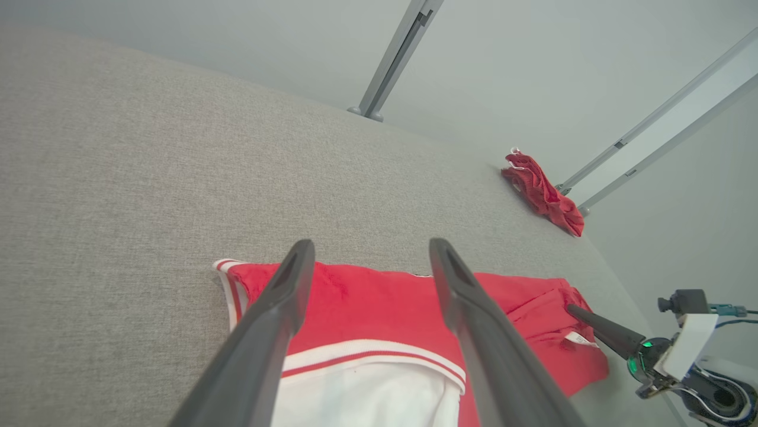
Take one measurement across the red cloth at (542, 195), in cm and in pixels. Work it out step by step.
Real size ~ 5.1 cm
Edges: (531, 207), (553, 186)
Apparent size = sqrt((553 - 531)**2 + (207 - 186)**2) = 30 px
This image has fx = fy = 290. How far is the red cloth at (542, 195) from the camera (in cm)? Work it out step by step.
Distance = focal length * real size / apparent size = 290 * 5.1 / 30 = 49.3 cm
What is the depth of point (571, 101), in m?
0.899
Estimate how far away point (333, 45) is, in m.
0.601
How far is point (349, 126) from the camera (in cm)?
40.7
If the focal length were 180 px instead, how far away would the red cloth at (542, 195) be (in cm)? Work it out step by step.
Distance = focal length * real size / apparent size = 180 * 5.1 / 30 = 30.6 cm
